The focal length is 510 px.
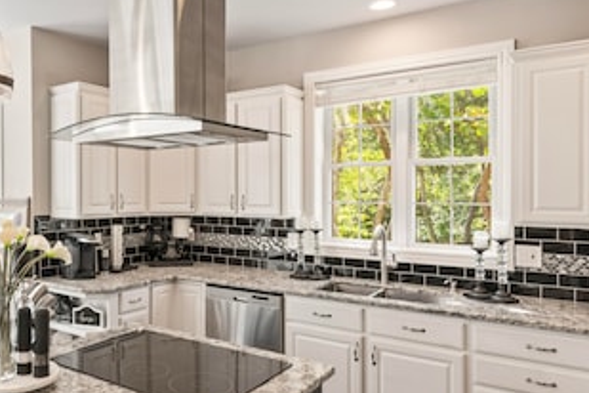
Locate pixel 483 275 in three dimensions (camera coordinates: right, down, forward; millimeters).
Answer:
(1098, 496, 3473)

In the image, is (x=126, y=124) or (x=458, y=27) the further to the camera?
(x=458, y=27)

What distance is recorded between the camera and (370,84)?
3.79 meters

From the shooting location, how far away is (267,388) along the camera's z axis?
1549 millimetres

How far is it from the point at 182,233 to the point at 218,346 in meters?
2.43

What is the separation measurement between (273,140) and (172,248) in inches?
54.3

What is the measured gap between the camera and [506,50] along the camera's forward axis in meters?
3.39

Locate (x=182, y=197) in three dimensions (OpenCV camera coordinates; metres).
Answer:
(-0.95, 0.01, 4.10)

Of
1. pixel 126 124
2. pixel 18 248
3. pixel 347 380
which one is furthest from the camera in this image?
pixel 347 380

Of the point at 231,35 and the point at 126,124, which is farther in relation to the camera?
the point at 231,35

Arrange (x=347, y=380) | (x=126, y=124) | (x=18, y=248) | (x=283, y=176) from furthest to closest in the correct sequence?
1. (x=283, y=176)
2. (x=347, y=380)
3. (x=126, y=124)
4. (x=18, y=248)

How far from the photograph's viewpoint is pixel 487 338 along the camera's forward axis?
2.83m

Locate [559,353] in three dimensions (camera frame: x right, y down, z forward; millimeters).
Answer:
(1178, 741, 2698)

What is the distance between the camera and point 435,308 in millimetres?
2921

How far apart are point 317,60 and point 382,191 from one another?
1.09m

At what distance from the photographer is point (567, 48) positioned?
3.02 meters

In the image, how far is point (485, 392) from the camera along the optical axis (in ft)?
9.25

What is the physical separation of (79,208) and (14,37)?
1406mm

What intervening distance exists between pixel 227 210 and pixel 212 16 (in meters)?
2.14

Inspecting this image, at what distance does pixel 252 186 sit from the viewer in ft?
12.8

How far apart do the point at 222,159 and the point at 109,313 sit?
1491 mm

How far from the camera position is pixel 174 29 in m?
1.80
